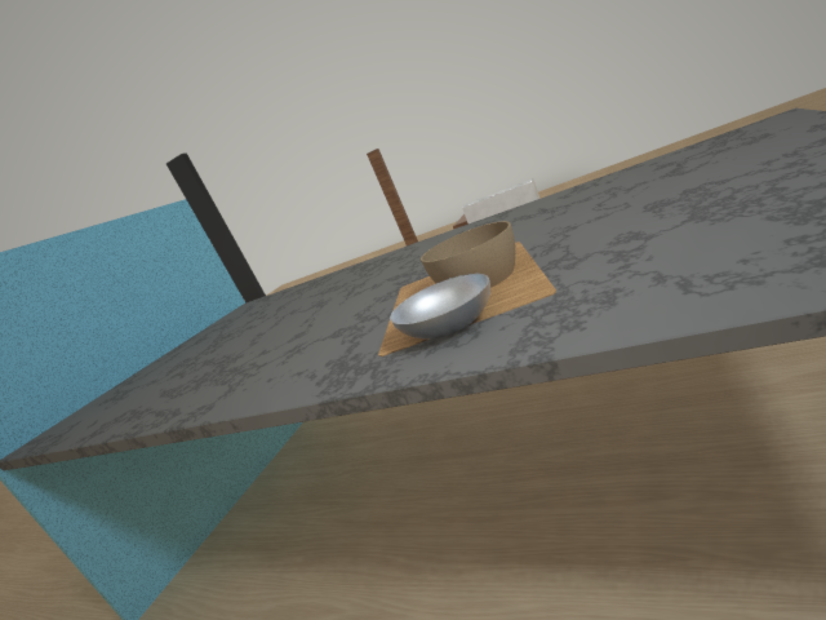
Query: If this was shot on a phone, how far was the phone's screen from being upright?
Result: around 17 deg
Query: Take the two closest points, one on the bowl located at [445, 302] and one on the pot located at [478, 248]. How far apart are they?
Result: around 14 mm
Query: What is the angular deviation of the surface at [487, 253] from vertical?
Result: around 6 deg
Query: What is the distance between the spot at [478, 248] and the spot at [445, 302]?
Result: around 103 mm
